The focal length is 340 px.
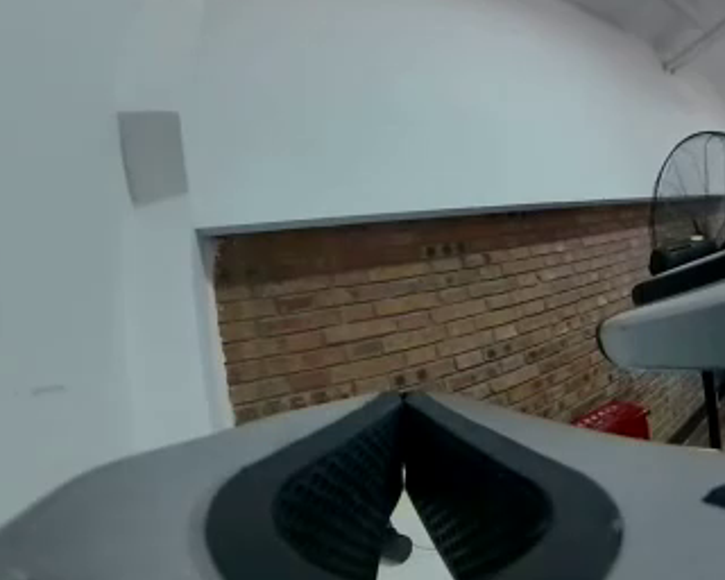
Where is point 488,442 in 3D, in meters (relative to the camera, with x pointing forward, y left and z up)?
(0.079, -0.030, -0.039)

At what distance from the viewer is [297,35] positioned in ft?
3.418

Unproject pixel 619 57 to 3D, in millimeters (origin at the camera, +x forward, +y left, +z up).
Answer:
(1851, -2033, 1788)

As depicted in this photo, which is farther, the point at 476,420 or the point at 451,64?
the point at 451,64

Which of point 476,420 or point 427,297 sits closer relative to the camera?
point 476,420

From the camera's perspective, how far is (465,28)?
1.326m

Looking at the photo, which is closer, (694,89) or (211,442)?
(211,442)

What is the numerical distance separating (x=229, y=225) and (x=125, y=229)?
26.6cm

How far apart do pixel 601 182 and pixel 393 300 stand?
124.3 cm

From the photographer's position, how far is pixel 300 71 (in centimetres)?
101.9

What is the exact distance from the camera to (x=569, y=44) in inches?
63.90

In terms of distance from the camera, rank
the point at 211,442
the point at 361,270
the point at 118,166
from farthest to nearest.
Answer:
the point at 361,270, the point at 118,166, the point at 211,442

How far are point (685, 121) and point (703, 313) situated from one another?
3.668 metres

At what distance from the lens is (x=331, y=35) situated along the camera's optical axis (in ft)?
3.553

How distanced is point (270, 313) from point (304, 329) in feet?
0.372

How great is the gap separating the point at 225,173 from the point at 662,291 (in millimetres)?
994

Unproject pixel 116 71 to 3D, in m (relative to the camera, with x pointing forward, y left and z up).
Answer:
(0.622, 0.602, 0.486)

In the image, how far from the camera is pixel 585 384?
1.320 meters

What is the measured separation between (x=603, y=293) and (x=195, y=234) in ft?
5.711

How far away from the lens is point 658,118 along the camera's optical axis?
1818mm

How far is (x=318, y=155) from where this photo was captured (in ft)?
3.254

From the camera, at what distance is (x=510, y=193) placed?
3.927ft

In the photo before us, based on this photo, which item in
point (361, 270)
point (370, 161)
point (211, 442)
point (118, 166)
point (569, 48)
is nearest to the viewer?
point (211, 442)
